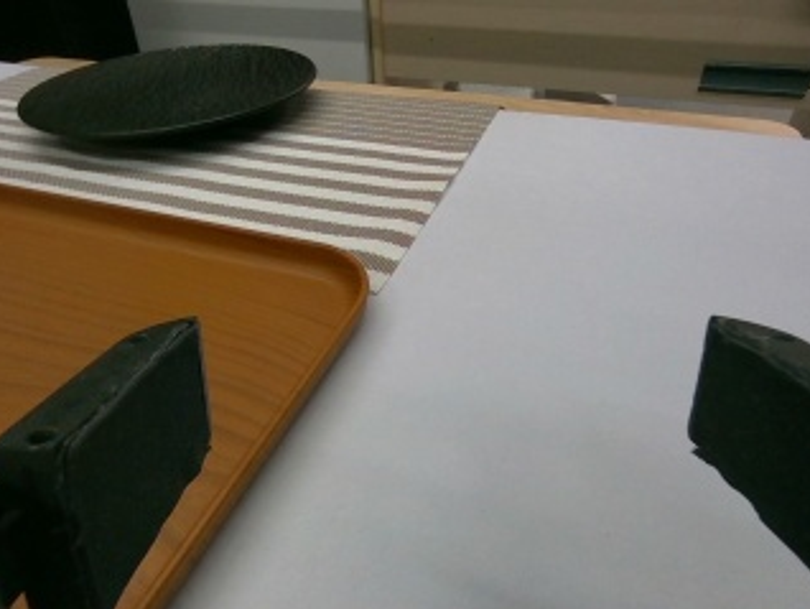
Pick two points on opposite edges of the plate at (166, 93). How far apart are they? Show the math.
Physical size ≈ 20.2 cm
Edge pixels: (18, 111), (314, 74)
Size in the image = √((314 − 18)² + (111 − 74)²) = 298 px
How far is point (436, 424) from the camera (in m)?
0.177
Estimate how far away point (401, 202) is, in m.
0.294
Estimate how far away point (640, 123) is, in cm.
37.4
